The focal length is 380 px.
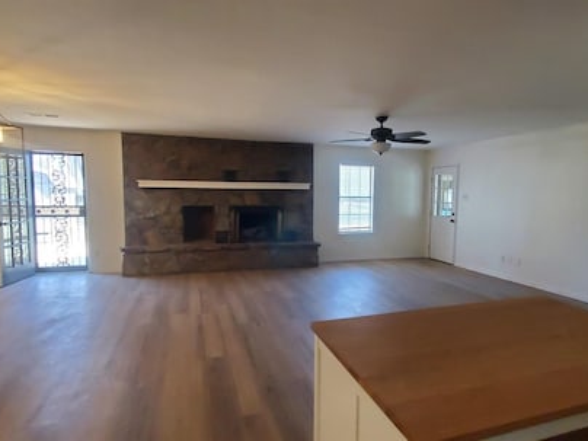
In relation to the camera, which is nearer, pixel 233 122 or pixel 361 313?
pixel 361 313

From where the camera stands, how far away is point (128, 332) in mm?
3775

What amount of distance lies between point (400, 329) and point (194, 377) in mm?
1984

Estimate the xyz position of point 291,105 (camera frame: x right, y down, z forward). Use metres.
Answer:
(-0.01, -1.22, 4.08)

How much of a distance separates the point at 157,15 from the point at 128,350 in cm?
261

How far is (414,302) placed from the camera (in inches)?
184

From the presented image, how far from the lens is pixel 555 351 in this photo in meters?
1.15

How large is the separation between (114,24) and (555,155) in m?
5.41

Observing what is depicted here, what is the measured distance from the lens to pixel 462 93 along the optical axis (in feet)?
11.2

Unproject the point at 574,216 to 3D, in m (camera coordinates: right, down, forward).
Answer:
(3.73, -0.06, 4.76)

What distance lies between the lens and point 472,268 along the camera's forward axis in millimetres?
6602

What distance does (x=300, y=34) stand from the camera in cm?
227

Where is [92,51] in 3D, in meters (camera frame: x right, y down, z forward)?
(-1.34, -1.13, 2.69)

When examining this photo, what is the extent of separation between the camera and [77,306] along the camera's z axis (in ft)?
15.2

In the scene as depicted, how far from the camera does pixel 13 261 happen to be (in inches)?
235

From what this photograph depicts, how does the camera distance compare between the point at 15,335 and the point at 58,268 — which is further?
the point at 58,268

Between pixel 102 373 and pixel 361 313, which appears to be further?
pixel 361 313

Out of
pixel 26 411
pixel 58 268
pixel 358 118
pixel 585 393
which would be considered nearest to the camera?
pixel 585 393

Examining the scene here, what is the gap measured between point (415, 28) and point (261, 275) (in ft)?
15.6

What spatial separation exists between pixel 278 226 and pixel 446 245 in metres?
3.31

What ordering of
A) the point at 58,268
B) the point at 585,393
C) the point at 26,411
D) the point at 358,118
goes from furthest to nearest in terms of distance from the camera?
the point at 58,268
the point at 358,118
the point at 26,411
the point at 585,393

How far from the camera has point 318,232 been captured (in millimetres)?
7419

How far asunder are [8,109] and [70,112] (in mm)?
675
